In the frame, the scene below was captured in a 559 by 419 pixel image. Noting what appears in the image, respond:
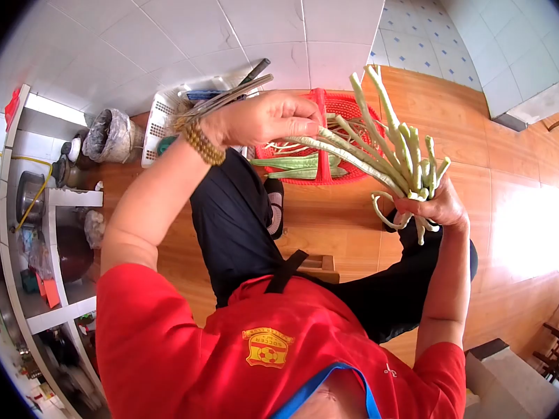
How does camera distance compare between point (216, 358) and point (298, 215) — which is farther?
point (298, 215)

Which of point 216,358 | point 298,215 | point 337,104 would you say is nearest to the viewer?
point 216,358

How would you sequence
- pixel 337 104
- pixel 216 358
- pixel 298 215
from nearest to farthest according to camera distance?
1. pixel 216 358
2. pixel 337 104
3. pixel 298 215

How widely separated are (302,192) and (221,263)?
0.466 m

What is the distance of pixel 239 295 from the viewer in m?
0.368

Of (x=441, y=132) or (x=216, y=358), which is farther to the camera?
(x=441, y=132)

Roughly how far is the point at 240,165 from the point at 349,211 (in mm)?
506

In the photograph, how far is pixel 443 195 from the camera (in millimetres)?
224

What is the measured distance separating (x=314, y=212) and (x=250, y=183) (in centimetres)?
40.9

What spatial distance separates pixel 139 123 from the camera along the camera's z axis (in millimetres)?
946

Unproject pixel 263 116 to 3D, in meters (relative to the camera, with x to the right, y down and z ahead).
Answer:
(-0.017, -0.093, 0.201)

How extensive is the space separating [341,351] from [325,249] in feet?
1.995

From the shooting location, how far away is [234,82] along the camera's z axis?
709 mm

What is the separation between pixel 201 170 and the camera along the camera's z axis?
0.241 m

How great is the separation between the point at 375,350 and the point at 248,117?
1.013 feet

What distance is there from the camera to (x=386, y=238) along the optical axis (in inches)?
28.38

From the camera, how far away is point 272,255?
1.441 feet

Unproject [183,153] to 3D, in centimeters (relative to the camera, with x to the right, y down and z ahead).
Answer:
(-10.6, -6.1, 21.5)

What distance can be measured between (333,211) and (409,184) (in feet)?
1.793

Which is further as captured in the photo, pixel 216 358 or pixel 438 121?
pixel 438 121

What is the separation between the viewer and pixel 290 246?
80.4 cm

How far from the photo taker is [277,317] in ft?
0.764

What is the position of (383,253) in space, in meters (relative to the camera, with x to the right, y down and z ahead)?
(0.388, 0.169, 0.729)
